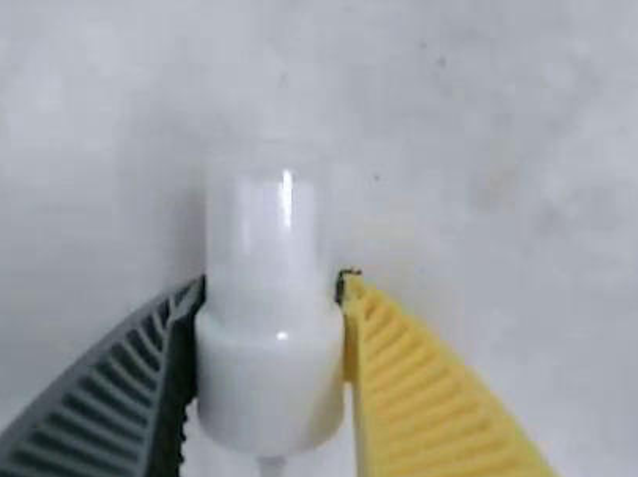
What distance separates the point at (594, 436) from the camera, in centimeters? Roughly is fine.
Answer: I'd estimate 16 cm.
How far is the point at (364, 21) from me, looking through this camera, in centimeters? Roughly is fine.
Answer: That's 13 cm.
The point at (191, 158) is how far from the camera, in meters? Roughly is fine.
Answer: About 0.14 m from the camera.
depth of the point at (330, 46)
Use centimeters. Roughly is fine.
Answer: Around 13 cm.
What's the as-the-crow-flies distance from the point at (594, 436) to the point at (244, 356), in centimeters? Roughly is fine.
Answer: ~9 cm
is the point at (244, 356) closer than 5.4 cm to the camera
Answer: no
